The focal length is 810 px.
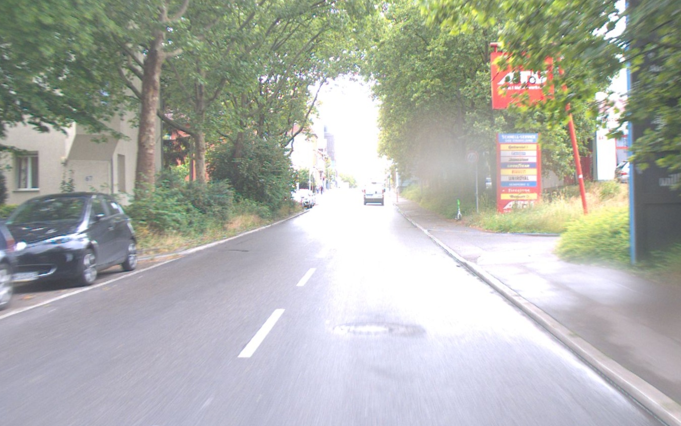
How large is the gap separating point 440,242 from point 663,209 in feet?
36.1

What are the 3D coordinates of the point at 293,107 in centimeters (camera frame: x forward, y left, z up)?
(5340, 304, 662)

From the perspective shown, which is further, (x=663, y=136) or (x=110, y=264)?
(x=110, y=264)

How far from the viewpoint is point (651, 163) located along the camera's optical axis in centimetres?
1347

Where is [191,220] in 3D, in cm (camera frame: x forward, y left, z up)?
(2514, 454, -22)

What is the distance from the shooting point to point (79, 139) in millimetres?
34398

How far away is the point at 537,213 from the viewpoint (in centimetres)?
3107

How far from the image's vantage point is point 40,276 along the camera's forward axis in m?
13.2

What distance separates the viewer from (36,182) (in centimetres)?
3556

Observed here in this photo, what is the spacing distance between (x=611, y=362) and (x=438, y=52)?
3575 centimetres

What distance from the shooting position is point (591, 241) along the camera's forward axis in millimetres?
16314

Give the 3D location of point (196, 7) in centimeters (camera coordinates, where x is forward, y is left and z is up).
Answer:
(2739, 482, 653)

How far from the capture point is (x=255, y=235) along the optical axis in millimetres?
29385

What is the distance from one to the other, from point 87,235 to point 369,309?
216 inches

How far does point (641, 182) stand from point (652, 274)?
6.86 feet

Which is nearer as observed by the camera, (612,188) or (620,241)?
(620,241)

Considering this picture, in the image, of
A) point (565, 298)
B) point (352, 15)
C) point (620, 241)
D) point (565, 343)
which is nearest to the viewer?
point (565, 343)

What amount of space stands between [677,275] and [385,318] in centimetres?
546

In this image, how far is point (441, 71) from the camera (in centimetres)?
4229

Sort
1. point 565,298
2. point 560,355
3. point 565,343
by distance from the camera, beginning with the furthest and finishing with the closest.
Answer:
point 565,298 > point 565,343 > point 560,355

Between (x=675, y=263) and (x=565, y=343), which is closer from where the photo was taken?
(x=565, y=343)

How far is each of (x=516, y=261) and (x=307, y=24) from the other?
22.6 meters

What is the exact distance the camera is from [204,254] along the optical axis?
2045 cm
